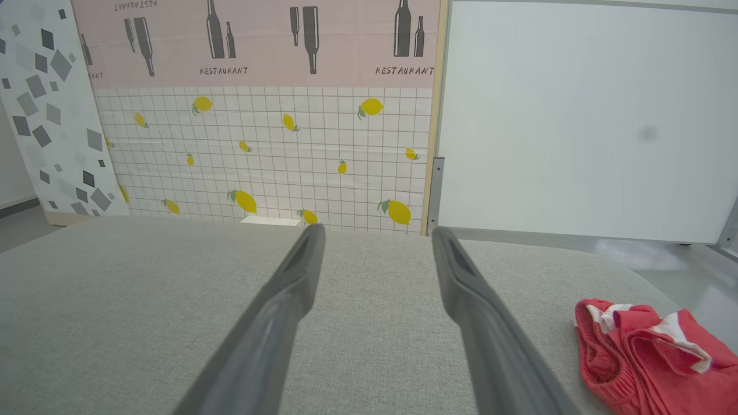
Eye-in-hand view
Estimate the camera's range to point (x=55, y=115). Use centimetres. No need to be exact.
110 centimetres.
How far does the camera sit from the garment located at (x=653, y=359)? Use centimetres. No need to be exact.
Its depth is about 22 centimetres.
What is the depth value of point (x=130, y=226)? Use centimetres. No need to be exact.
It's roughly 54 centimetres from the lens.
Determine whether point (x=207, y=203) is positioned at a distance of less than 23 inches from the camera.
no
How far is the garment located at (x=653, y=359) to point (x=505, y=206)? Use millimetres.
I get 956 millimetres.
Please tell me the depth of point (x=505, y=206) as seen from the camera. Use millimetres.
Estimated at 1122 millimetres.
